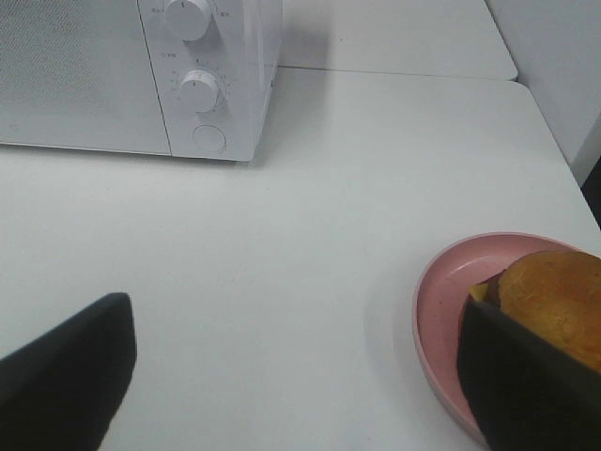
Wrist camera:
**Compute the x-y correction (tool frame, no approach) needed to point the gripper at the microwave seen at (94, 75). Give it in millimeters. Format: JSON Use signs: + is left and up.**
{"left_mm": 194, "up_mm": 29}

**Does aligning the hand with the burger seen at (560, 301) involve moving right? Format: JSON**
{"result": true}

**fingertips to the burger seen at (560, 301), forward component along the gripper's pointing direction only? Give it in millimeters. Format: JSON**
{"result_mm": 142}

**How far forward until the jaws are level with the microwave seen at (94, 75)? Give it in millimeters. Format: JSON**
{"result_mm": 380}

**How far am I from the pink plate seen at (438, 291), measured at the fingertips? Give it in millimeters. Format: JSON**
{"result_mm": 315}

